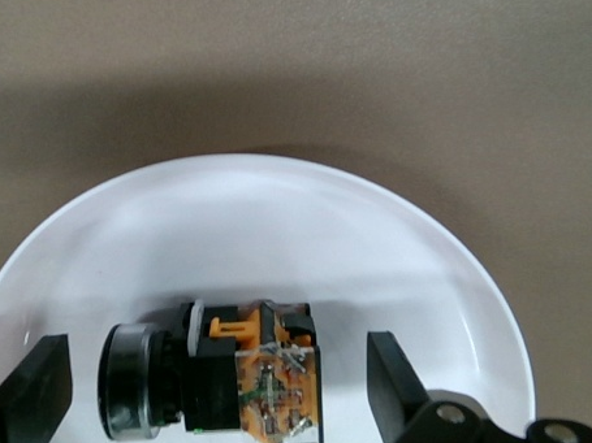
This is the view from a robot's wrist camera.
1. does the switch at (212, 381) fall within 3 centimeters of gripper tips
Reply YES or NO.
YES
